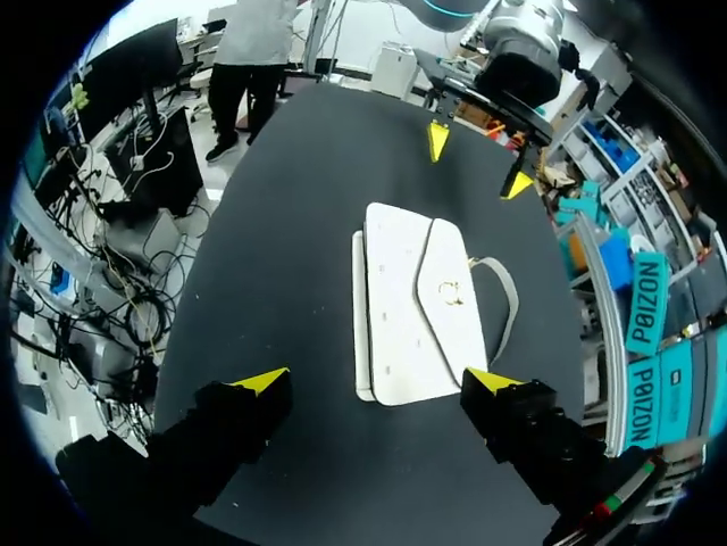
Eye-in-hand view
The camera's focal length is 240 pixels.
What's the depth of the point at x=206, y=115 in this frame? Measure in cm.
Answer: The point at x=206, y=115 sits about 133.8 cm away.
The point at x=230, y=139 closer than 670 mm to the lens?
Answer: no
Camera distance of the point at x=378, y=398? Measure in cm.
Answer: 17.8 cm.
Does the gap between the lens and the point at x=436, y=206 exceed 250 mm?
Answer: yes
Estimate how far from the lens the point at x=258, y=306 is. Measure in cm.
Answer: Roughly 23.0 cm.
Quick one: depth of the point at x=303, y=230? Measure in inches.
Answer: Roughly 11.1 in from the viewpoint.
